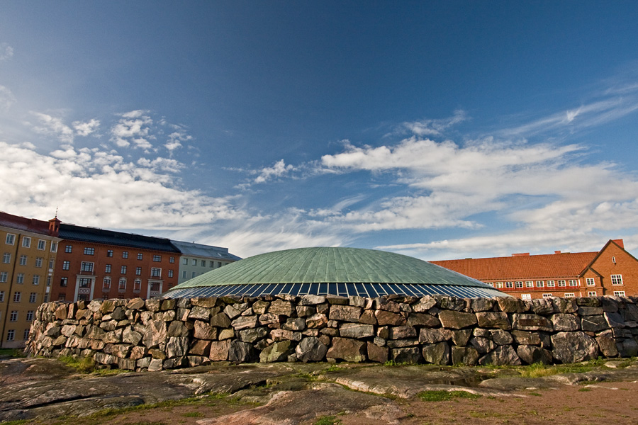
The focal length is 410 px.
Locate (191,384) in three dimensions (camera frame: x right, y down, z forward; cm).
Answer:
(-295, 398, 934)

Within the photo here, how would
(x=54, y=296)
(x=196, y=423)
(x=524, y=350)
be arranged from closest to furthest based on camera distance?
(x=196, y=423) → (x=524, y=350) → (x=54, y=296)

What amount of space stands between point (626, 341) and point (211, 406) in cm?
1175

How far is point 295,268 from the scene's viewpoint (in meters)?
20.6

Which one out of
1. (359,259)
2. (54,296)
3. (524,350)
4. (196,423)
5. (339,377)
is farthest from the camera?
(54,296)

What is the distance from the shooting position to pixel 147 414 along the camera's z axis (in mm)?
7062

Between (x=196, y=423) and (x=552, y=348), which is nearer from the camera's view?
(x=196, y=423)

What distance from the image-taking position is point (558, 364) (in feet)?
36.5

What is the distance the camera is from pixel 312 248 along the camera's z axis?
25.5 meters

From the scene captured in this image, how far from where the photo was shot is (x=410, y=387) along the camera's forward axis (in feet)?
26.2

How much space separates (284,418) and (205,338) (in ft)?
21.9

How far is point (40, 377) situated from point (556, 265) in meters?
74.8

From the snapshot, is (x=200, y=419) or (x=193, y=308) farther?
(x=193, y=308)

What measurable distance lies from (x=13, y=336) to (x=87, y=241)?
19.2 metres

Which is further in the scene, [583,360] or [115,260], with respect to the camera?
[115,260]

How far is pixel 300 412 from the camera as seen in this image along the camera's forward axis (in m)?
6.66

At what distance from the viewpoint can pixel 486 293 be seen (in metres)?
20.8

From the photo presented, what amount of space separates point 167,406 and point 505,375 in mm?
7541

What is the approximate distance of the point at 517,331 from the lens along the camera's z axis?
37.8 feet

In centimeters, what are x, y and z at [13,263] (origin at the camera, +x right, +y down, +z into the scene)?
(-4396, 728, 5825)

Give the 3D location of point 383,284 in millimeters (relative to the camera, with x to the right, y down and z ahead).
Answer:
(2849, 3196, 18000)

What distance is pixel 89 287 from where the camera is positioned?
2815 inches

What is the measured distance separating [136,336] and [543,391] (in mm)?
11587
